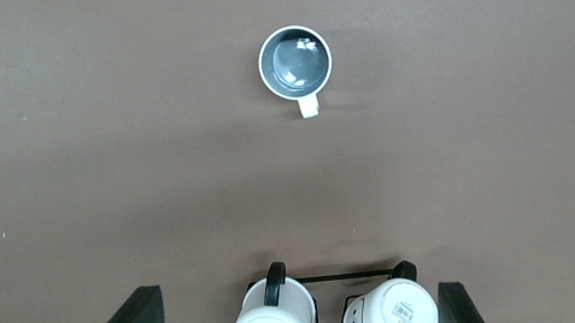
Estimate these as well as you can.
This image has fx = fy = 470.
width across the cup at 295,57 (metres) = 0.085
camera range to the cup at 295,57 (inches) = 23.4
